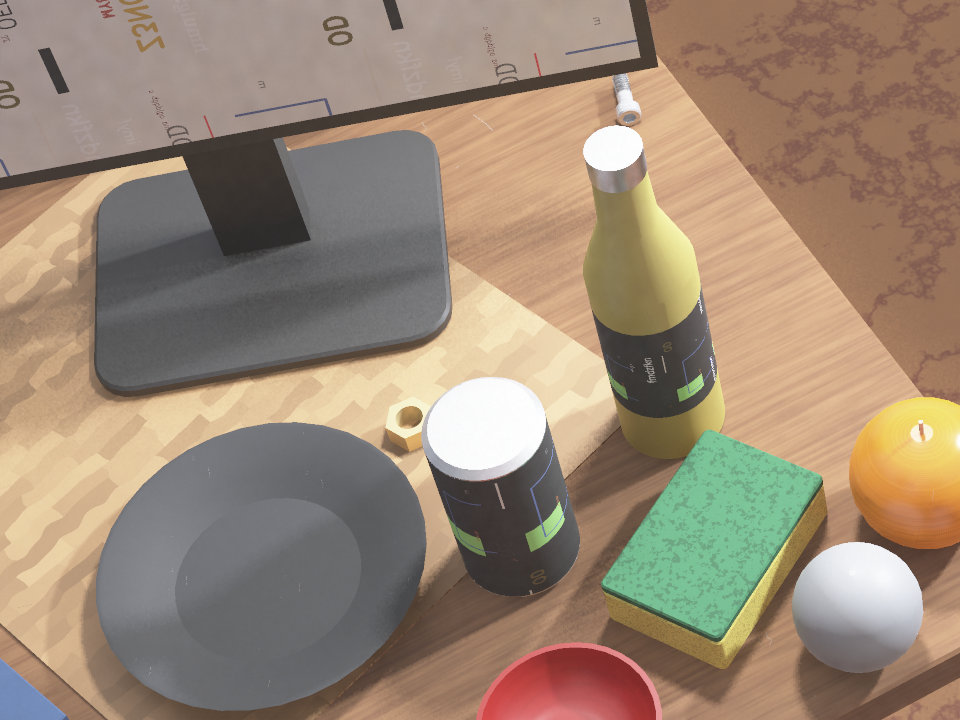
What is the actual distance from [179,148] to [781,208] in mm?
1227

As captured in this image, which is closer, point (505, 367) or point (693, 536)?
point (693, 536)

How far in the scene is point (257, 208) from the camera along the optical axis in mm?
1600

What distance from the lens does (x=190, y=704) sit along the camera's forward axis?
4.682ft

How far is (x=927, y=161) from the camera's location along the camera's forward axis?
267.1 centimetres

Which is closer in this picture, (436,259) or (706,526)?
(706,526)

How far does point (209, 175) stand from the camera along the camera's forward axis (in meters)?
1.57

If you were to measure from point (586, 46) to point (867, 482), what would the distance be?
0.30m

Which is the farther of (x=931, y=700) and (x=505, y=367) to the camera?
(x=931, y=700)

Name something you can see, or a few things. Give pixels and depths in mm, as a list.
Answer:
- plate (261, 566): 1494 mm
- ball (857, 607): 1340 mm

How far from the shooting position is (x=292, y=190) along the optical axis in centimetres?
159.0

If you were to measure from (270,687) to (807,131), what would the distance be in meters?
1.43

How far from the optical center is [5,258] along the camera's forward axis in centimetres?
167.9

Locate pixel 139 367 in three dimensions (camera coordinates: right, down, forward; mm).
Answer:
(-204, 4, 1591)

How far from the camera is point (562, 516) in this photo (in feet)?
4.67

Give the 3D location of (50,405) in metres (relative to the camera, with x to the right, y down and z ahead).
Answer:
(-0.259, 0.027, 1.600)

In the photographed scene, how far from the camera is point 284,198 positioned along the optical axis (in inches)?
62.78

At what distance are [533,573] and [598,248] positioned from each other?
185 millimetres
